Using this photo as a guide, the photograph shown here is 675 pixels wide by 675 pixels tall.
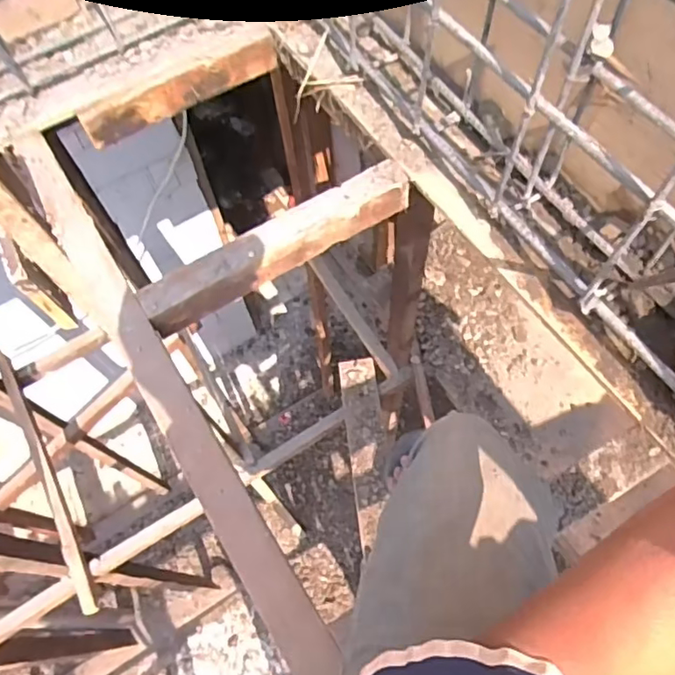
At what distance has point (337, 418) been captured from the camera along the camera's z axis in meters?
1.854

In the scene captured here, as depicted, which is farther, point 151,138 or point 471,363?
point 151,138

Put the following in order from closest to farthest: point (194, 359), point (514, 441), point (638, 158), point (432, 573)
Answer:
point (432, 573) < point (638, 158) < point (514, 441) < point (194, 359)

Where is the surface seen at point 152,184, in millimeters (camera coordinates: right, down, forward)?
(-746, -618, 2321)

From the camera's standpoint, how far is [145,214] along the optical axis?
2.416 meters

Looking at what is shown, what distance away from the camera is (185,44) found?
90.9cm

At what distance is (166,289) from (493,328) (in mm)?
1329

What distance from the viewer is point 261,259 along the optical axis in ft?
2.503

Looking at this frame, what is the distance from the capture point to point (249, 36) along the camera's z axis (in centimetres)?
92.1

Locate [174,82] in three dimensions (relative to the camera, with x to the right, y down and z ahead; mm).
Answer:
(-255, -397, 895)

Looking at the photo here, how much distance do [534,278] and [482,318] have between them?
1176mm

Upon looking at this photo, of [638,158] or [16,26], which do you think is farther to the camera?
[16,26]

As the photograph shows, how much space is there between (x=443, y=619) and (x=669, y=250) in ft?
1.532

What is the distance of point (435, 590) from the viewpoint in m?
0.483

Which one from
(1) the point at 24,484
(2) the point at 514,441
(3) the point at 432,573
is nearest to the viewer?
(3) the point at 432,573

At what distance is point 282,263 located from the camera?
2.603 ft

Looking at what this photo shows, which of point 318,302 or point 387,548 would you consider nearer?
point 387,548

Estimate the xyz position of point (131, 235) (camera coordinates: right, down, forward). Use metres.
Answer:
(-0.858, -0.426, 2.398)

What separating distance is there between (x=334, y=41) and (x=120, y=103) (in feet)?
1.118

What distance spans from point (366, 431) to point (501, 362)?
1.567 ft

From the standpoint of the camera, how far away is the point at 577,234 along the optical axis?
71.8 cm

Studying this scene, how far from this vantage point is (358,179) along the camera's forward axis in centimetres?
79.9

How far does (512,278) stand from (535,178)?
0.129m
